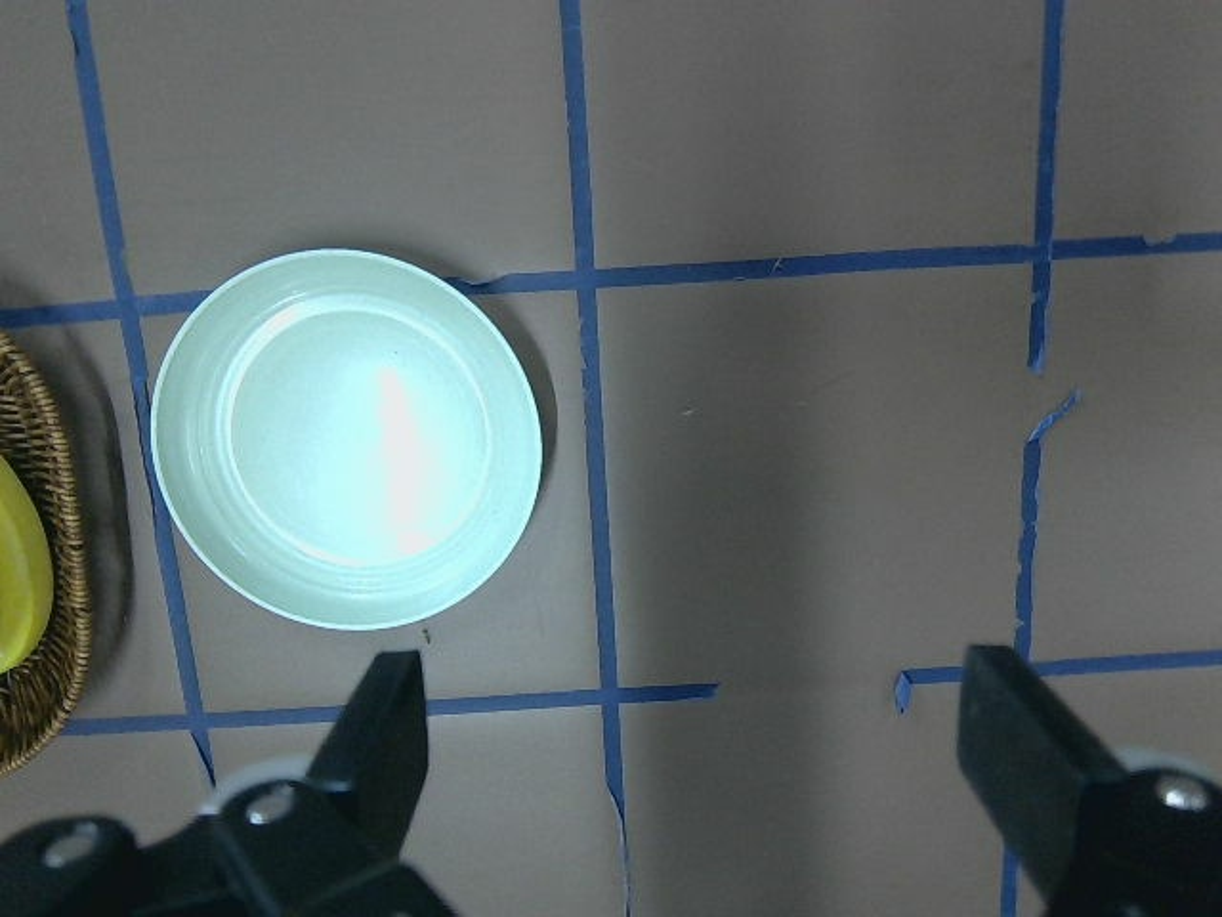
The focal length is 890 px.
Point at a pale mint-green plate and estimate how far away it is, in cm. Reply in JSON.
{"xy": [350, 449], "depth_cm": 47.6}
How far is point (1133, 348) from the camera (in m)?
0.479
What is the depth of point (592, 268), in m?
0.462
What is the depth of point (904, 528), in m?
0.497
